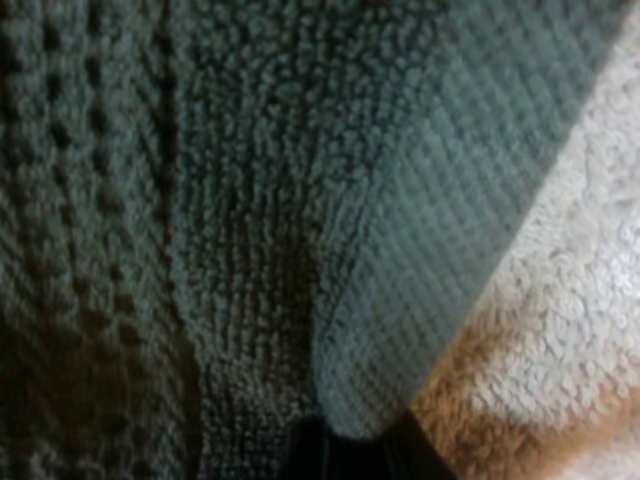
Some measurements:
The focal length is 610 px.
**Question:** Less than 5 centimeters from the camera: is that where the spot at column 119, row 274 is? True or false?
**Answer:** false

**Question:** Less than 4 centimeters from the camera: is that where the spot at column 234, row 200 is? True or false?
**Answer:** false

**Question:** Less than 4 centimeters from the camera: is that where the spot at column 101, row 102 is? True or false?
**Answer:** false

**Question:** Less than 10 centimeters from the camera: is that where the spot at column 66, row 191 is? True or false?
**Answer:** true

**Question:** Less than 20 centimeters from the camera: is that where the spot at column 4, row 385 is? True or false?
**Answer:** true

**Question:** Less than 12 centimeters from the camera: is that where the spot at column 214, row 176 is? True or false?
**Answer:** true

